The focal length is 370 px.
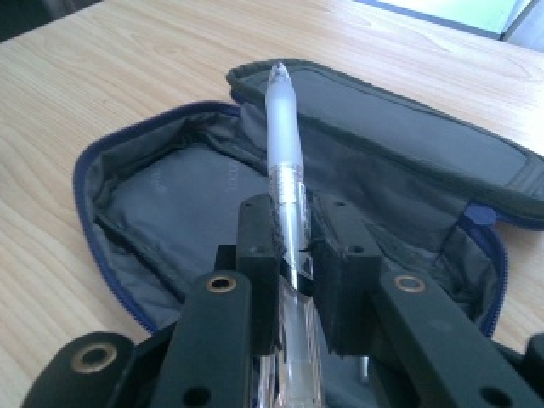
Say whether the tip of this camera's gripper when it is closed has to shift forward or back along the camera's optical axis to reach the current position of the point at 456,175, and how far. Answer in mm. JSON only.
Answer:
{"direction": "forward", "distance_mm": 69}

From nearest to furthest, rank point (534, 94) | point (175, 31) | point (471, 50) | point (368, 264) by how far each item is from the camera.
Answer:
point (368, 264)
point (534, 94)
point (471, 50)
point (175, 31)

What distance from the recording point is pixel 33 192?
242 mm

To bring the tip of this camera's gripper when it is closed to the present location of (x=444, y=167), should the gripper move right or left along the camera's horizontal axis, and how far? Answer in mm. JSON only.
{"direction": "right", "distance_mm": 80}

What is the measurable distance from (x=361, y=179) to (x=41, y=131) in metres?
0.246

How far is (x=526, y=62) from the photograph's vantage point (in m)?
0.337

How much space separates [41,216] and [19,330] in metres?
0.075

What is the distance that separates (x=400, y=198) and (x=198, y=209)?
11.5 cm

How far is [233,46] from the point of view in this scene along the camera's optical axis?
14.23 inches

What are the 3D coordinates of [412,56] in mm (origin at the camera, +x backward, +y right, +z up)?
(-344, 130, 136)

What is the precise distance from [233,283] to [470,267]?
0.486ft

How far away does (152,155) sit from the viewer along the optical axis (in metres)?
0.238

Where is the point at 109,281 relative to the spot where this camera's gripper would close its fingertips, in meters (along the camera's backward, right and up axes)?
(-0.044, -0.076, -0.025)

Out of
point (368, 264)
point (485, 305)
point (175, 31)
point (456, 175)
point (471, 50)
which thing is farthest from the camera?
point (175, 31)

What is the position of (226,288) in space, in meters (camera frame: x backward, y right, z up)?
(-0.070, -0.009, -0.016)

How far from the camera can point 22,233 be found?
22.1cm

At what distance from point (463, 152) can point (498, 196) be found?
41mm

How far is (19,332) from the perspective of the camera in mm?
182

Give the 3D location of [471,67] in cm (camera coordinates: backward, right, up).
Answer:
(-33.2, 17.7, 12.2)

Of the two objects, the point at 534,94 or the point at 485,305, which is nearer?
the point at 485,305

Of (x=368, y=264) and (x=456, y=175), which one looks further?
(x=456, y=175)

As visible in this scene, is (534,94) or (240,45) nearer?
(534,94)

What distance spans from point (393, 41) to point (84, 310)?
35.1 cm

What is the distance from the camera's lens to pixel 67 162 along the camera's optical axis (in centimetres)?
26.0

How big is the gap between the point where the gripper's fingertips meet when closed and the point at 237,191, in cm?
12.0

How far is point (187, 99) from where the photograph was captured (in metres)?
0.306

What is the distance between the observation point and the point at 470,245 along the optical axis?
0.588ft
